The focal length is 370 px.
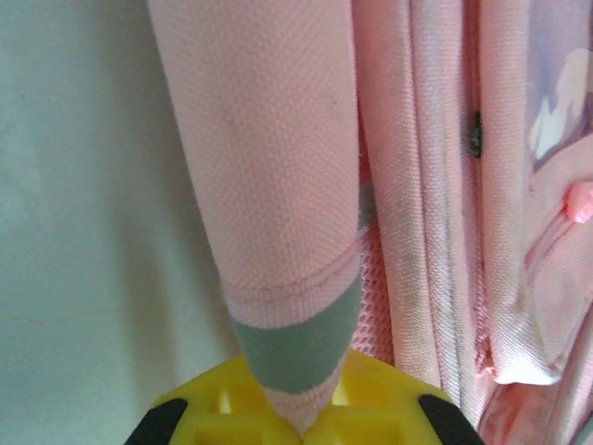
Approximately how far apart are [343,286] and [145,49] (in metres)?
0.07

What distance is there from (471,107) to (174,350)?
0.345 feet

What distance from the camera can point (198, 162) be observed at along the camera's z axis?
0.06m

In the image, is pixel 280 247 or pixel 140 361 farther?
pixel 140 361

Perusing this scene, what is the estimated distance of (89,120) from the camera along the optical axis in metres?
0.08

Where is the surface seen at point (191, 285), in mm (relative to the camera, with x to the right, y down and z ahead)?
(-31, 19, 105)

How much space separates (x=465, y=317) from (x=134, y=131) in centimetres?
10.2

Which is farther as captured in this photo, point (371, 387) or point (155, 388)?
point (155, 388)

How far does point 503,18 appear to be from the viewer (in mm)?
85

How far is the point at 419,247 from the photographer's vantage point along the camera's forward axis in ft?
0.31

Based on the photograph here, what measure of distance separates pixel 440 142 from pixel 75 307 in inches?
3.74

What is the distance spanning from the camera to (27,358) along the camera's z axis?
0.259 ft

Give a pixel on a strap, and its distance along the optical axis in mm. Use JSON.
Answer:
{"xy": [278, 185], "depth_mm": 53}

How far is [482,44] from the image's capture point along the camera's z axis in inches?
3.48

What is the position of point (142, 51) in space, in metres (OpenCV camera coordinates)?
(-0.037, -0.040, 0.087)

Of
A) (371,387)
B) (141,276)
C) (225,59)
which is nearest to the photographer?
(225,59)

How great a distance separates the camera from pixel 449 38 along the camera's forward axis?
0.272 feet

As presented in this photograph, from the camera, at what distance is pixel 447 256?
0.10m
